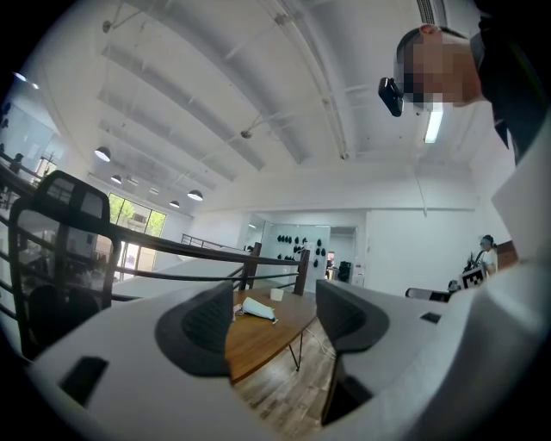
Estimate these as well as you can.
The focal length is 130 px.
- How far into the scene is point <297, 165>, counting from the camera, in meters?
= 3.421
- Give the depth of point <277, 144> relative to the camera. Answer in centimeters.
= 278.0
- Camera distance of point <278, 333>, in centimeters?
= 46.9
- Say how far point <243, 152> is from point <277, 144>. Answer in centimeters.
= 124.1
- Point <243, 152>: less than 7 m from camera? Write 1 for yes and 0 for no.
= 1
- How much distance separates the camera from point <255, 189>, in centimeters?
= 410.3
